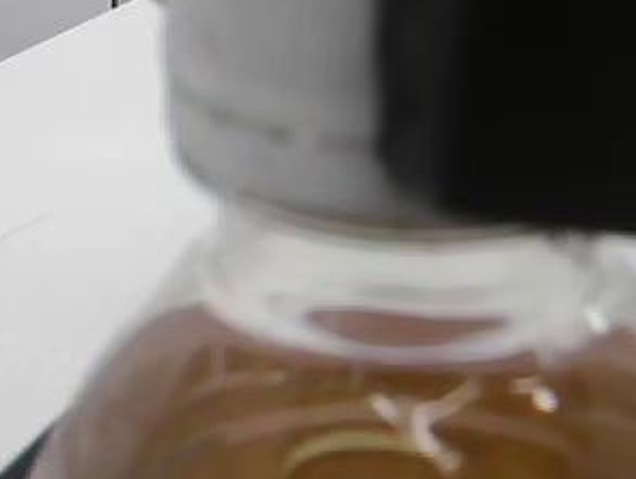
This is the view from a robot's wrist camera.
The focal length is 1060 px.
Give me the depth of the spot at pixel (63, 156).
Roughly 50.7 cm

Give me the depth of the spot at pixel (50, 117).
Roughly 54.7 cm

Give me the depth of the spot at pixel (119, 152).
Roughly 51.1 cm

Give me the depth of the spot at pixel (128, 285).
Roughly 40.8 cm

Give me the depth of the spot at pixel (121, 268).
Roughly 41.9 cm

